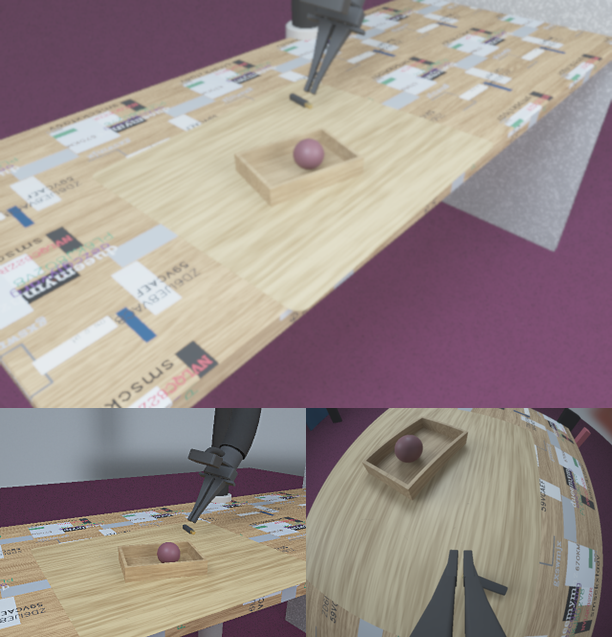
What margin of depth does the tray at pixel <432, 445> have over pixel <556, 541>? Answer in a sentence.
Seen from the camera, the tray at pixel <432, 445> lies further off than pixel <556, 541> by about 0.036 m.
Distance of the ball at pixel <408, 448> relative to the plug at pixel <492, 586>? Answer in a sentence.
The vector from the plug at pixel <492, 586> to the ball at pixel <408, 448> has a length of 0.198 m.
Farther one, the plug at pixel <492, 586> or the ball at pixel <408, 448>? Answer in a sentence.
When the plug at pixel <492, 586> and the ball at pixel <408, 448> are compared by camera distance, the farther is the ball.
How much distance separates the camera from pixel <385, 509>? Tell me briefly.
Pixel <385, 509> lies at roughly 0.174 m from the camera.
Distance of pixel <603, 577> from camera < 1.8 m? True or false?
True
What is the depth value of pixel <502, 543>? Tell me briefly.
The picture puts pixel <502, 543> at a depth of 0.173 m.
distance pixel <385, 509> and the tray at pixel <432, 445>
Answer in a sentence.
Taking depth into account, pixel <385, 509> and the tray at pixel <432, 445> are 0.132 m apart.
